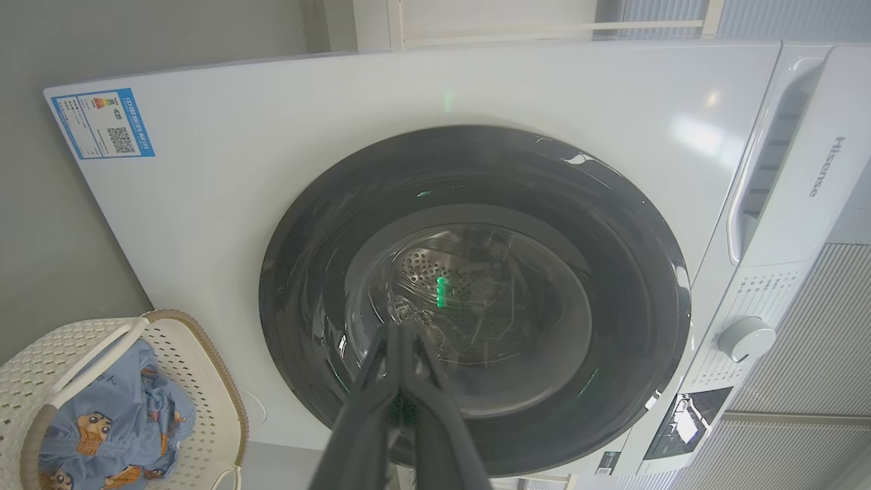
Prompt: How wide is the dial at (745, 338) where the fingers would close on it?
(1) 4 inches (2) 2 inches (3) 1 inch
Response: 2

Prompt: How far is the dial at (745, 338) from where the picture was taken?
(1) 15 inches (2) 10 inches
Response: 1

